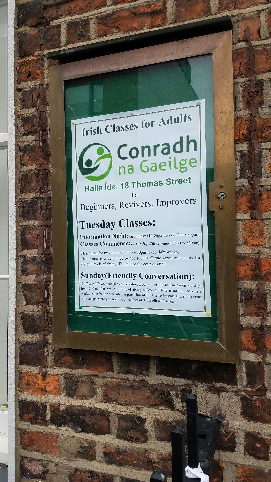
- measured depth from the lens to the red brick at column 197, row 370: 4 feet
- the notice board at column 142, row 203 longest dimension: 3 feet
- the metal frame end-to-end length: 3 feet
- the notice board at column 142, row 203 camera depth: 4 feet
